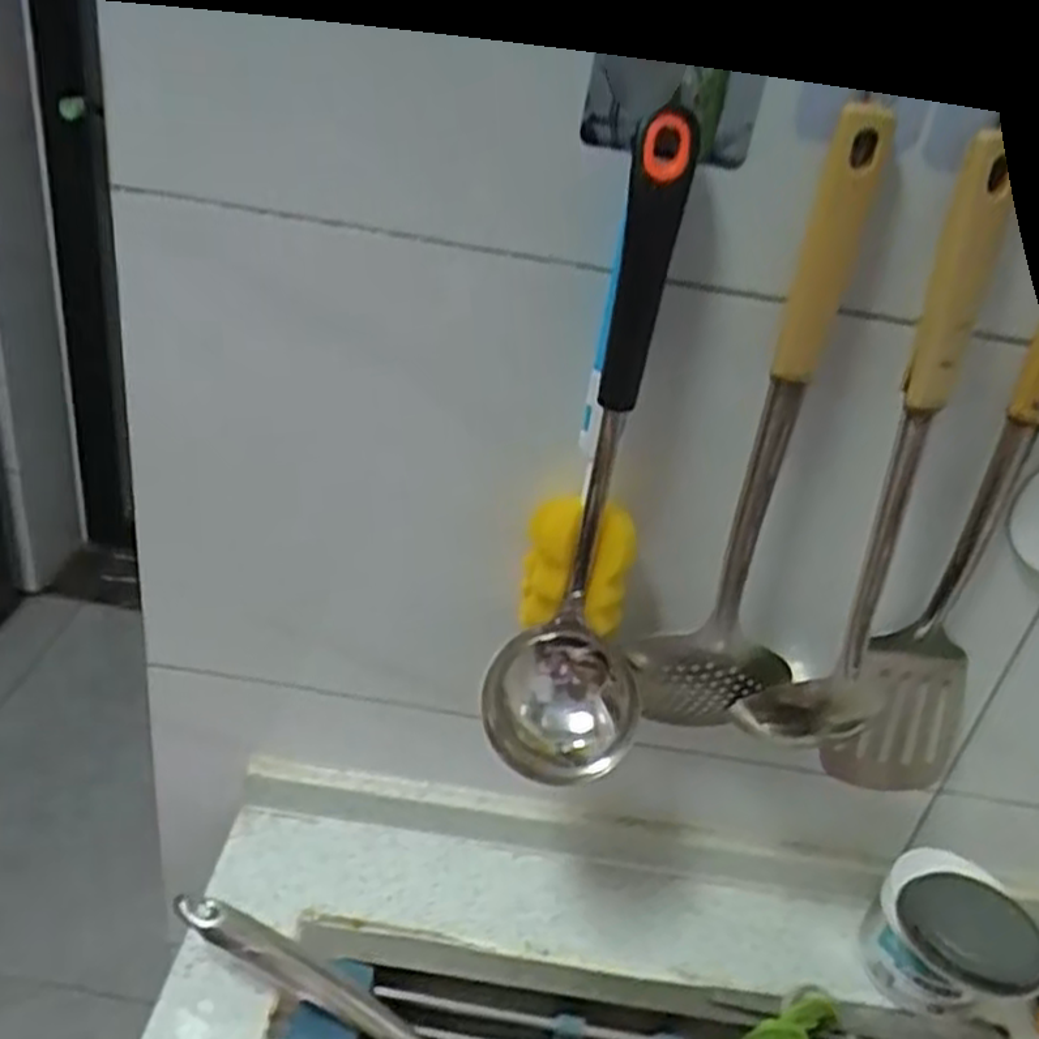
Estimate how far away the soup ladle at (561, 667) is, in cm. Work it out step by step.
Endpoints: (697, 122), (514, 771)
Physical size: about 32.7 cm
Size in pixels = sqrt((697 - 514)^2 + (771 - 122)^2) = 674 px
Focal length: about 950 px
Depth = focal length * physical size / size in pixels = 950 * 32.7 / 674 = 46.1 cm
